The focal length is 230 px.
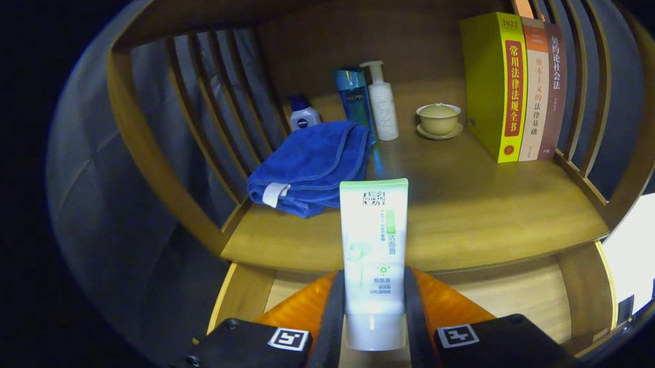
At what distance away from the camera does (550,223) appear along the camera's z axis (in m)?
0.176

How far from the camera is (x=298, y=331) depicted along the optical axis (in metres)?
0.067

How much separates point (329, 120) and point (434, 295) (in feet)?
1.623

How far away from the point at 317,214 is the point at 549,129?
0.417 metres

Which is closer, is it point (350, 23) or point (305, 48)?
point (350, 23)

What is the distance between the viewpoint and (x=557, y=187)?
0.681ft

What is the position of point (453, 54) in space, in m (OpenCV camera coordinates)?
(0.238, -0.310, 0.337)

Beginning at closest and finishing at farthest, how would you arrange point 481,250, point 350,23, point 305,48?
point 481,250 < point 350,23 < point 305,48

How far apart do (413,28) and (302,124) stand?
0.340 m

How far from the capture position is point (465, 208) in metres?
0.256

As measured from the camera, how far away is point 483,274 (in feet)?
0.918

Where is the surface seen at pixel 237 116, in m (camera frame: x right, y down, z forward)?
(-0.177, -0.143, 0.393)

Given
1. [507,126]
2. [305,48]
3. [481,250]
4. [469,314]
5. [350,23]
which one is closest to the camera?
[469,314]

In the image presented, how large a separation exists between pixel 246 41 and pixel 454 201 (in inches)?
21.73

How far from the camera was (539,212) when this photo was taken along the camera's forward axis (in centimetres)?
19.6

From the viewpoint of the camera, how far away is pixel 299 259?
0.919ft

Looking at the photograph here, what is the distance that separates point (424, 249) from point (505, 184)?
0.177m

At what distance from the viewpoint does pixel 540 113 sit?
0.216 m

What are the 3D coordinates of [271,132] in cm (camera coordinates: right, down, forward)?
(-13.1, -13.3, 49.9)

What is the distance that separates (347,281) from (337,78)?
391 millimetres

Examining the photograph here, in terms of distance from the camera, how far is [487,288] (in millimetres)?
258

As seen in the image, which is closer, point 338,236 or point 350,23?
point 338,236

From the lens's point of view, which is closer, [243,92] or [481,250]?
[481,250]
